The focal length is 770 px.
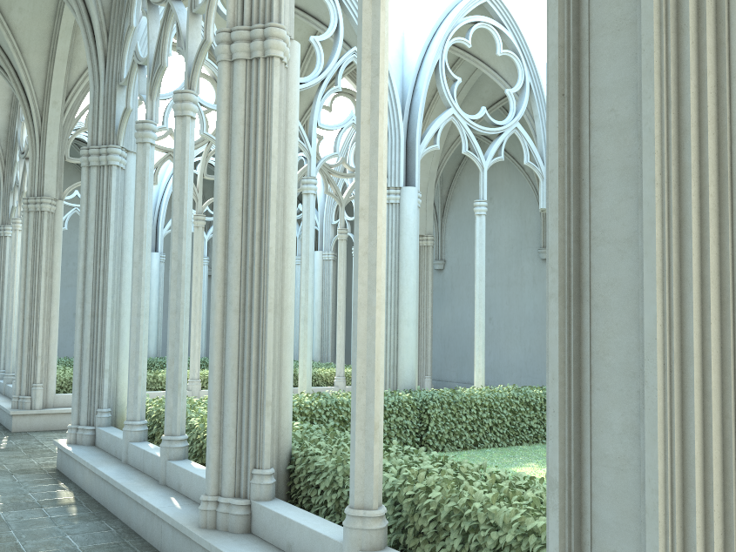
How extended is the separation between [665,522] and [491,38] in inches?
515

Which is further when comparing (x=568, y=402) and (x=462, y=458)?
(x=462, y=458)

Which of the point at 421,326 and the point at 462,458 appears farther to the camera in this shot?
the point at 421,326

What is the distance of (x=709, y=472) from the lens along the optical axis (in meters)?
2.38

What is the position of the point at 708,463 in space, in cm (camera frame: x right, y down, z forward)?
(105, 58, 239)

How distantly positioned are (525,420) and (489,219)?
36.9 ft

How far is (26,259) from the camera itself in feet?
44.4

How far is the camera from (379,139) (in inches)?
176

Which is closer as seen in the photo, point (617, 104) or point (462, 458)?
point (617, 104)

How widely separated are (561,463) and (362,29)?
2858 mm

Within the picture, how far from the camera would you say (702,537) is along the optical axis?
2.38 metres

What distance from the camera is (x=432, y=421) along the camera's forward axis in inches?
436

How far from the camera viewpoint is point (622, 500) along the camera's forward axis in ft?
8.54

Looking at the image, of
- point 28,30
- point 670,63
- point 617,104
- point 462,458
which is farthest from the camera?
point 28,30

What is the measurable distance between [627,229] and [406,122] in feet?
33.3

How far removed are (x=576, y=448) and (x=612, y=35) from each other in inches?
57.7

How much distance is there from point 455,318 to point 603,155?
2103 centimetres

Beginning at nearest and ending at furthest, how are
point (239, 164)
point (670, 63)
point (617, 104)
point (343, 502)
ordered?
point (670, 63) < point (617, 104) < point (343, 502) < point (239, 164)

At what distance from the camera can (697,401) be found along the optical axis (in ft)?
7.86

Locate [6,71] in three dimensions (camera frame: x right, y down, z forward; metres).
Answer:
(-6.39, -3.61, 13.56)

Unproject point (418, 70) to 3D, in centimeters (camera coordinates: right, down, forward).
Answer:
(83, -338, 1276)

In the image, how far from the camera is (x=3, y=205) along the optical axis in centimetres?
1750

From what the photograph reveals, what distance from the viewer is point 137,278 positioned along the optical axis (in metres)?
8.32
